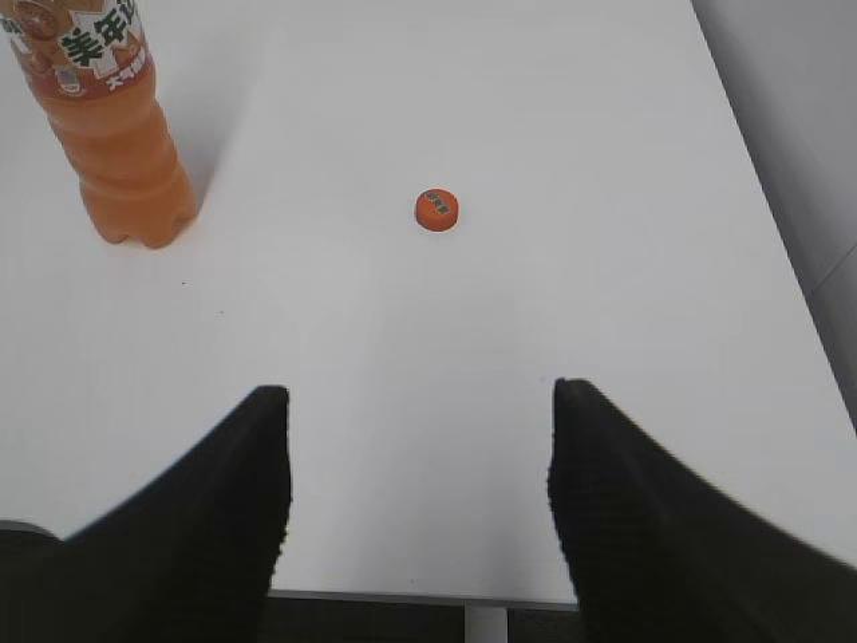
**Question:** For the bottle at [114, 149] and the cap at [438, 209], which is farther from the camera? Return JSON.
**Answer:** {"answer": "cap"}

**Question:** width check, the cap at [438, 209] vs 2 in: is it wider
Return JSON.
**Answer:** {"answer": false}

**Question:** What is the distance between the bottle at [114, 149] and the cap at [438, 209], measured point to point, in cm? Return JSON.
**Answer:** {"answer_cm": 18.8}

